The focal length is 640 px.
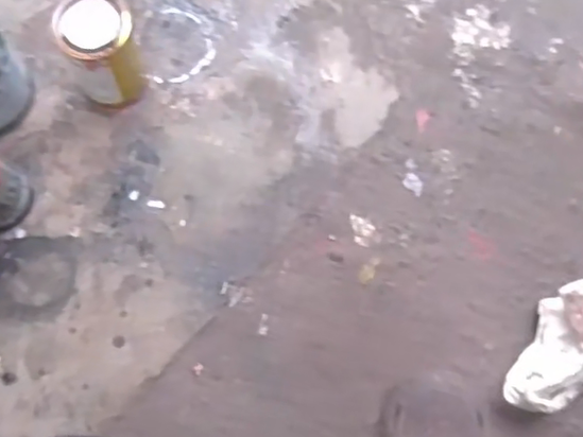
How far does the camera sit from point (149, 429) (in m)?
0.648

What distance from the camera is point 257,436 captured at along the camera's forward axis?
0.666 metres

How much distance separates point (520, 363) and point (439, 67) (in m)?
0.328

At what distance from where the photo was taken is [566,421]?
0.686m

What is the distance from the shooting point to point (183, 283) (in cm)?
67.2

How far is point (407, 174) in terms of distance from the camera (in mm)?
710

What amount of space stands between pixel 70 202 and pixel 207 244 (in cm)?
15.3

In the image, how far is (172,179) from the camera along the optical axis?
2.246 feet

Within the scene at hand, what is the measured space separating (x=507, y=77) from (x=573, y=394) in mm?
341

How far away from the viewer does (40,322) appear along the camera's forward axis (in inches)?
25.60

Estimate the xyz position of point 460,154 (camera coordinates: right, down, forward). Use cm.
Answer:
(18.4, -7.1, 71.7)

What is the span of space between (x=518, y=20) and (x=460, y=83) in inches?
4.12

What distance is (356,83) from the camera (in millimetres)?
714

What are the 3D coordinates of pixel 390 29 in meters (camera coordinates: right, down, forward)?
(0.112, -0.216, 0.730)

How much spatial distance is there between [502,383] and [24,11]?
65.9cm

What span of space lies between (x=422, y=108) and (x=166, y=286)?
1.120 ft

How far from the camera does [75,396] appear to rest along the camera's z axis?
64.1cm

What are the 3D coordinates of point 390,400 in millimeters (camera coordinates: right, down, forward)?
(97, 180, 657)
